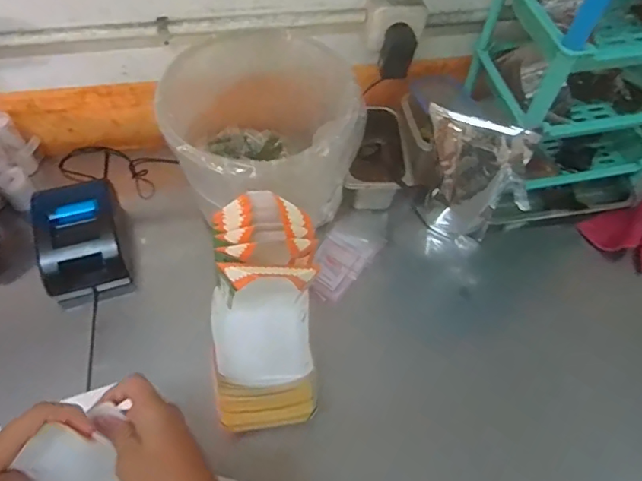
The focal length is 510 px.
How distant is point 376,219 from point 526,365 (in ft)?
1.534

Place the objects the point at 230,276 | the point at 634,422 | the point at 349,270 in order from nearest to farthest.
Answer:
the point at 230,276, the point at 349,270, the point at 634,422

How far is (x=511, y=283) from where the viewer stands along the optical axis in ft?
3.493

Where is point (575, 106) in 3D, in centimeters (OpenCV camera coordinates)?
(39.3, -20.9, 77.7)

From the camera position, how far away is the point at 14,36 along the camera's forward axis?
0.671 m

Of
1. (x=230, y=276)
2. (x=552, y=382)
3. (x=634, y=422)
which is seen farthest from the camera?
(x=552, y=382)

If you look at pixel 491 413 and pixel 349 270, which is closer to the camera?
pixel 349 270

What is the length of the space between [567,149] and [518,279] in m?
0.279

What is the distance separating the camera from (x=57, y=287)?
2.353 feet

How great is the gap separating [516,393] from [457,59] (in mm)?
658

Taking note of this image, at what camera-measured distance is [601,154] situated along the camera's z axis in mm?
896

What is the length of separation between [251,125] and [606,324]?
2.405 feet

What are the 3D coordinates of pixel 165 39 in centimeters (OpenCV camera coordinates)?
(-22.2, -28.9, 70.6)

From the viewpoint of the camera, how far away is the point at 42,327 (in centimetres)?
76.4

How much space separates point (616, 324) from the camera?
936 millimetres

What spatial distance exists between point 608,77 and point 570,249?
0.326 meters

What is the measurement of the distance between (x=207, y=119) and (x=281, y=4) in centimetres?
20.6

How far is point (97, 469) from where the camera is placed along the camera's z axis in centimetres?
47.4

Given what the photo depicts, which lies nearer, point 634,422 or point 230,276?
point 230,276

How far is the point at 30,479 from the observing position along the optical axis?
42.7 centimetres

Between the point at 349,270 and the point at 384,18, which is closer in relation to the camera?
the point at 384,18

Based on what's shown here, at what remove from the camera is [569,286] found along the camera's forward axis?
1.009 m

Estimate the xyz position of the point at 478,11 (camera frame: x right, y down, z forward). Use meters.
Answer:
(0.242, -0.353, 0.760)
